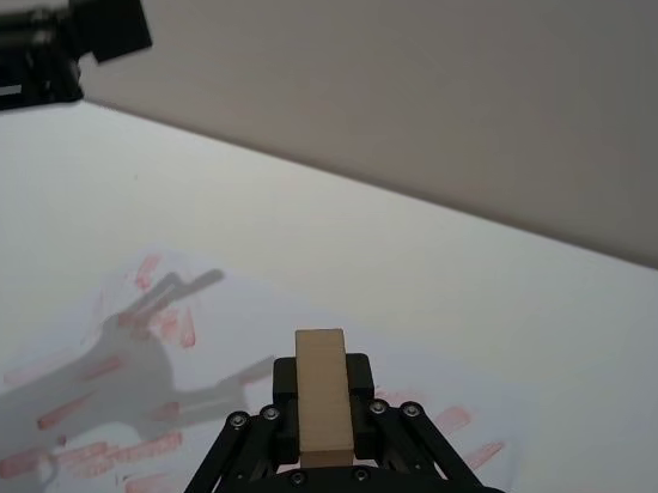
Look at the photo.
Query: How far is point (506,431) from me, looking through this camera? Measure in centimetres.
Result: 26.3 cm
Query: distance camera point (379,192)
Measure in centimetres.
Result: 41.1 cm
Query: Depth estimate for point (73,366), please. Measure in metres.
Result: 0.305 m
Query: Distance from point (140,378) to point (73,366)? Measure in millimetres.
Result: 51 mm
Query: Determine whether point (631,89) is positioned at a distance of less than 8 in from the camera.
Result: No
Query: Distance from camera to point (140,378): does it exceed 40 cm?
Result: No
